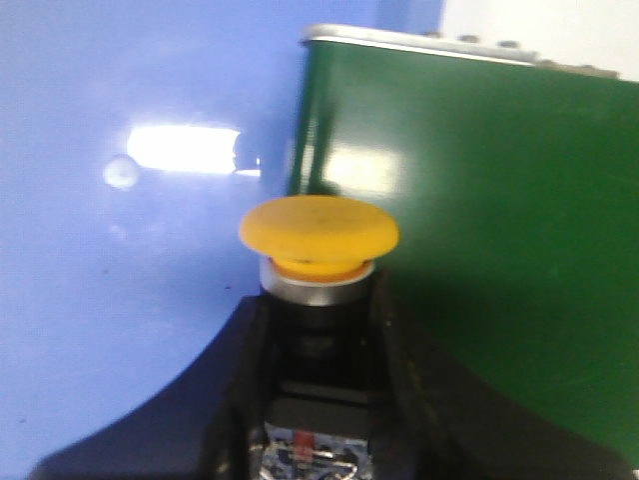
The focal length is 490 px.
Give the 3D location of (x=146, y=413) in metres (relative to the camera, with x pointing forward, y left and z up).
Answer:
(0.074, 0.026, -0.029)

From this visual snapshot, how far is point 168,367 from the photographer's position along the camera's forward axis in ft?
0.80

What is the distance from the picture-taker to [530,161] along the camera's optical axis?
178 millimetres

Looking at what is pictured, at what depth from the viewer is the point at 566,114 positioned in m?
0.18

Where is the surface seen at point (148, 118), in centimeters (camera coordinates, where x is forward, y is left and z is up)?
(22.8, 8.0, 4.6)

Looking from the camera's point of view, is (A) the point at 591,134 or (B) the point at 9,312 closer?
(A) the point at 591,134

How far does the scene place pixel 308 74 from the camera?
0.18 m

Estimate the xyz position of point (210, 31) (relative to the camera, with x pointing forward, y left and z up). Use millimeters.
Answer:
(225, 50, 85)

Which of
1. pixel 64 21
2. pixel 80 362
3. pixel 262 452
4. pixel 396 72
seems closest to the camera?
pixel 262 452

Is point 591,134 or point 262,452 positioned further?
point 591,134

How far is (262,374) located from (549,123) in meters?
0.14

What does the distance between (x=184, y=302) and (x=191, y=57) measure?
116 millimetres

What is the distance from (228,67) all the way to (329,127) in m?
0.08

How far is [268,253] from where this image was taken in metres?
0.12

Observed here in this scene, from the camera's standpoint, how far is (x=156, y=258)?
237 mm

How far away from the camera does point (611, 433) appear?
194mm

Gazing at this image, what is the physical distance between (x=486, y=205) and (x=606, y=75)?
64mm

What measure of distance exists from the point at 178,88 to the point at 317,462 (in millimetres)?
173

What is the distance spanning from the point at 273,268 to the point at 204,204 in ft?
0.41

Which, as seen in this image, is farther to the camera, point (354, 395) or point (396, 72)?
point (396, 72)

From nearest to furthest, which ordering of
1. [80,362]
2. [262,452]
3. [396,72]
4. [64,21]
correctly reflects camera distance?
[262,452] → [396,72] → [64,21] → [80,362]

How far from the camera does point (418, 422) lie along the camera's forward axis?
7.4 cm

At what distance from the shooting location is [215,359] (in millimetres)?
92
